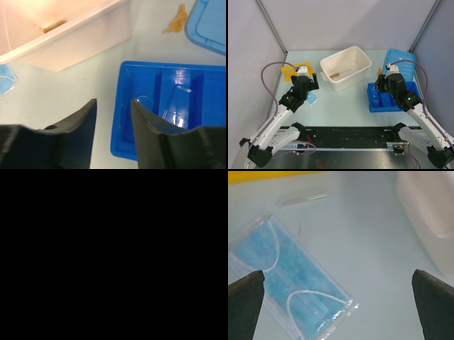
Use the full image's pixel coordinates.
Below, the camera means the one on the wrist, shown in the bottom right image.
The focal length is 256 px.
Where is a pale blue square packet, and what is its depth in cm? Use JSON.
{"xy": [286, 277], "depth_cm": 36.7}
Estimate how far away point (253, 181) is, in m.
0.407
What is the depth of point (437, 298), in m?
0.111
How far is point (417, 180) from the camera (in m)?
0.252
